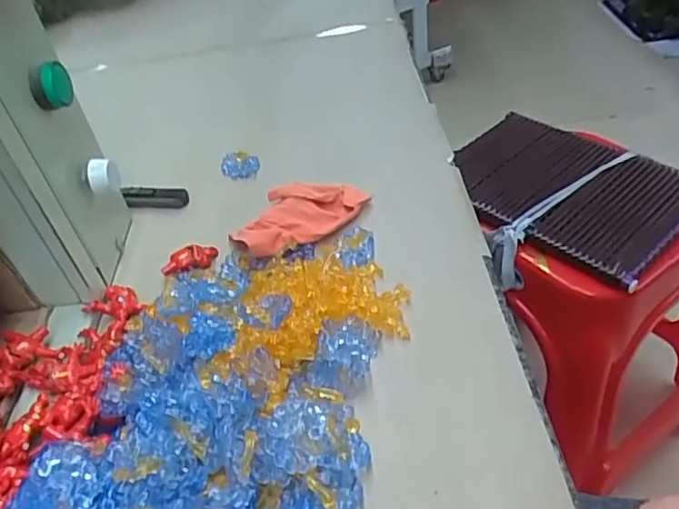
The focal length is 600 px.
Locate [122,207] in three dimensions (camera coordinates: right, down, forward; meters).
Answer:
(-0.179, -0.038, 0.493)

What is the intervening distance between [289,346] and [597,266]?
1.544ft

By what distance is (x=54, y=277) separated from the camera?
1.317 ft

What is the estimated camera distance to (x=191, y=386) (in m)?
0.322

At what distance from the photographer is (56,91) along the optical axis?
375mm

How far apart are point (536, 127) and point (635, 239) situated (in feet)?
0.803

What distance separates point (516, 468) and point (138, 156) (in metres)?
0.834

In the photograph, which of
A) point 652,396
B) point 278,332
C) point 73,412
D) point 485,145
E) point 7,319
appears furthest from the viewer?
point 652,396

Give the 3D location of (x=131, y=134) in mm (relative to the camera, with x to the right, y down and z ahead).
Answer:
(-329, -190, 947)

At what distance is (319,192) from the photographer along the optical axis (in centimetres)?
47.5

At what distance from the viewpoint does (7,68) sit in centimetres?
34.5

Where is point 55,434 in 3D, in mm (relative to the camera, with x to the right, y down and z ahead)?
(-150, 95, 318)

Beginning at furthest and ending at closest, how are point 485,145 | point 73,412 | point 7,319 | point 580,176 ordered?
point 485,145, point 580,176, point 7,319, point 73,412

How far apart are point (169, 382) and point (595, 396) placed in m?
0.643

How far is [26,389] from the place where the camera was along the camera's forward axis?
367mm

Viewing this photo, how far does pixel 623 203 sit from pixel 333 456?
59.7cm

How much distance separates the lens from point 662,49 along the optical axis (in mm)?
1933

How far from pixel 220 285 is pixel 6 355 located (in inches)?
5.33

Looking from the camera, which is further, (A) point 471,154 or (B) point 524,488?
(A) point 471,154

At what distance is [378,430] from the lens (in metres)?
0.334

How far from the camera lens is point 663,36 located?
193.7cm

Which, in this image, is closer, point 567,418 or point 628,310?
point 628,310
